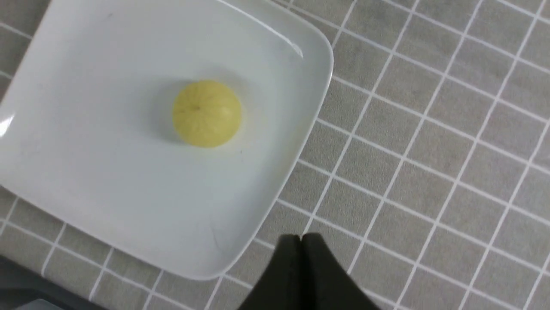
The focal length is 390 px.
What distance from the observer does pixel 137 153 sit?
1.105ft

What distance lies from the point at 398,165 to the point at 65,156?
11.31 inches

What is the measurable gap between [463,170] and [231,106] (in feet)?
0.66

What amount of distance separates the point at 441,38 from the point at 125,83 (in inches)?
10.78

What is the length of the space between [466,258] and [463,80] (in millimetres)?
150

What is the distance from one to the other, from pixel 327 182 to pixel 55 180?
235 millimetres

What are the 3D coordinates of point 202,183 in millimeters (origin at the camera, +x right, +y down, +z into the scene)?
(-69, 18, 334)

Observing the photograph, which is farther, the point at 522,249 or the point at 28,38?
the point at 28,38

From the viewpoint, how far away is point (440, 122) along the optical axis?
0.33 meters

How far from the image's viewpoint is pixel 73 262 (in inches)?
13.49

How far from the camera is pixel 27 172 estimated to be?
341mm

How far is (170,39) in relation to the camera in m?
0.34

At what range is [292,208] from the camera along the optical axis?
336mm

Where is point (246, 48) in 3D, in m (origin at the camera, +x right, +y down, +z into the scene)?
(-0.031, -0.097, 0.333)

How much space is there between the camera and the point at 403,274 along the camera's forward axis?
33.0 cm

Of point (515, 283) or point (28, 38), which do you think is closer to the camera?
point (515, 283)

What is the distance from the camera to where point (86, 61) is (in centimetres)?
34.0

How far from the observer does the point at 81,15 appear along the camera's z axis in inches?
13.27

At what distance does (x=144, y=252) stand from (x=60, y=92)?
15.6 cm

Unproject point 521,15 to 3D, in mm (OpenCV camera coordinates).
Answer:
(202, -124, 331)
